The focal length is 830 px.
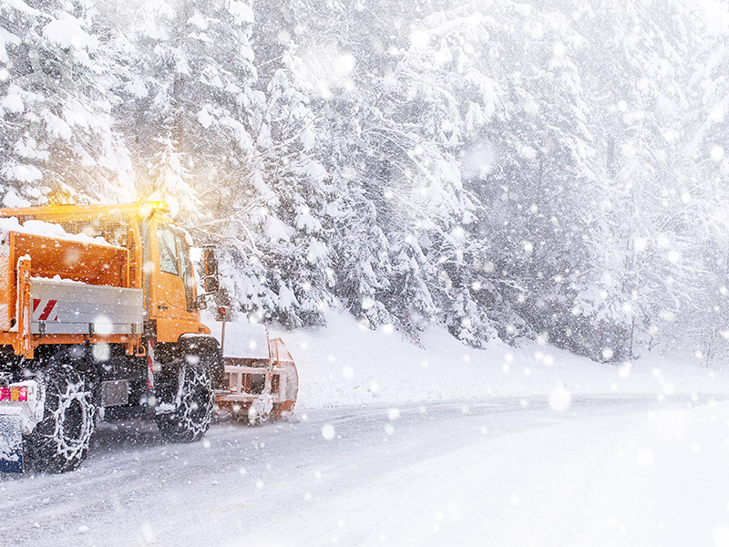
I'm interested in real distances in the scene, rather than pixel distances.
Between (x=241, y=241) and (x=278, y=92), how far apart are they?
3.71 m

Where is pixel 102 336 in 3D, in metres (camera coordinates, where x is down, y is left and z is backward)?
(0.66, 2.74, -8.49)

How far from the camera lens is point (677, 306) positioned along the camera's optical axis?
35.6m

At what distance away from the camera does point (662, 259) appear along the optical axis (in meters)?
34.5

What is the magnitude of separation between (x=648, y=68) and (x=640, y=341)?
12564mm

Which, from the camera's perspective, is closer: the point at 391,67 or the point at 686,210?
the point at 391,67

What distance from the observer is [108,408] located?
357 inches

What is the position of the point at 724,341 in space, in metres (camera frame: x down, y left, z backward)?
(3.13, -16.57, -39.03)

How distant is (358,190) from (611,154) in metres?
15.2

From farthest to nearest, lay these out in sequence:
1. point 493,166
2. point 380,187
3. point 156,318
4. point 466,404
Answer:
1. point 493,166
2. point 380,187
3. point 466,404
4. point 156,318

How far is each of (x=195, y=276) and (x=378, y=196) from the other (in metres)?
14.5

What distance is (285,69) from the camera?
65.8 feet

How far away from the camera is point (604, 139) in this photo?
34.8 meters

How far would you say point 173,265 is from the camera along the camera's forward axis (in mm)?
10209

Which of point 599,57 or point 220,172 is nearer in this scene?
point 220,172

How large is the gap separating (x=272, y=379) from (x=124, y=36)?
10706mm

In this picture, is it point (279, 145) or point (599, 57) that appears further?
point (599, 57)

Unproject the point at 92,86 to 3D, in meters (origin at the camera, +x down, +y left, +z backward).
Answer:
(-3.58, 5.20, -15.50)

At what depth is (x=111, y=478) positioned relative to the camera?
7.63 meters

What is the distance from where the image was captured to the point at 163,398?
397 inches

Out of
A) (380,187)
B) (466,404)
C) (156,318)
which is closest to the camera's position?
(156,318)

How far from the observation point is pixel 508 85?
2835 centimetres

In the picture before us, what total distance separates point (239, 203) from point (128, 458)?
39.5 feet
